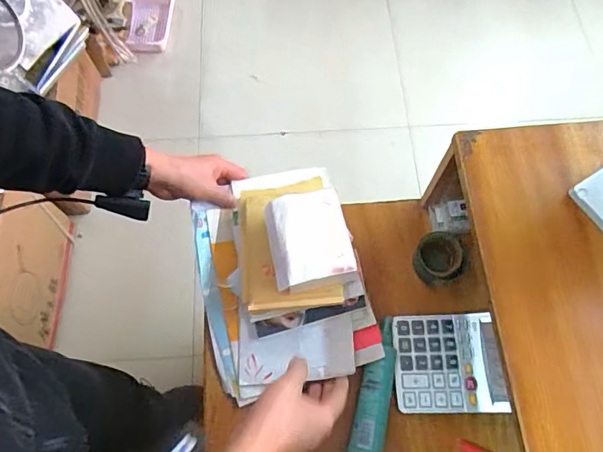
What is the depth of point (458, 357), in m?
0.618
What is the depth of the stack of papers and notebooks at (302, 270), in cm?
63.6
